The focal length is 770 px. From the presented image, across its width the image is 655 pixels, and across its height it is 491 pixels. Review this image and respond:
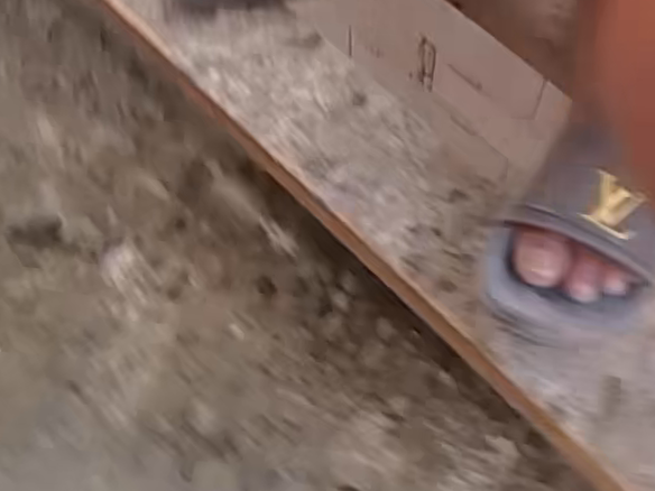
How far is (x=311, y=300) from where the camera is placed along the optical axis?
2.170 ft

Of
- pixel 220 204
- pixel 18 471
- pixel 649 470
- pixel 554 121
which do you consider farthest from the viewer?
pixel 554 121

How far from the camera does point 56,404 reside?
551 millimetres

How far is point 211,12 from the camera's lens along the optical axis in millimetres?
589

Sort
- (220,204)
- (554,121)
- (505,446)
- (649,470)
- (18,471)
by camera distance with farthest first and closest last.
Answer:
1. (554,121)
2. (220,204)
3. (505,446)
4. (18,471)
5. (649,470)

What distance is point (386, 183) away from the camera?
0.533 m

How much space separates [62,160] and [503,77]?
1.237 m

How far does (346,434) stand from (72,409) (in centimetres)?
19.2

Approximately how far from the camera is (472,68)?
5.749 feet

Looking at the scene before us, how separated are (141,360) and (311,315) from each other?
0.140 meters

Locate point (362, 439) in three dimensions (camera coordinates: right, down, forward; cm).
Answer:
(2.9, 14.2, 59.8)

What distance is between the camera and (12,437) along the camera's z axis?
534 millimetres

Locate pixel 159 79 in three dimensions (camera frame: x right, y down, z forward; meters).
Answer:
(-0.163, -0.166, 0.759)

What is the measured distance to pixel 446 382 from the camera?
2.011 feet

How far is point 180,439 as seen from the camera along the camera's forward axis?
0.543 m

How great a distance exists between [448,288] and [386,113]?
0.139 metres

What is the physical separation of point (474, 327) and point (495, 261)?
0.045 metres

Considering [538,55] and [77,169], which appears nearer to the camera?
[538,55]

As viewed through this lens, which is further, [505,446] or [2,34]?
[2,34]

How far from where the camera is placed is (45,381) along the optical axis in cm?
56.3

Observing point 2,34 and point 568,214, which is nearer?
point 568,214

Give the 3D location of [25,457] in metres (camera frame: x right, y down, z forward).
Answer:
(-0.187, 0.129, 0.527)

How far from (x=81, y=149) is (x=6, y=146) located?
0.205 feet
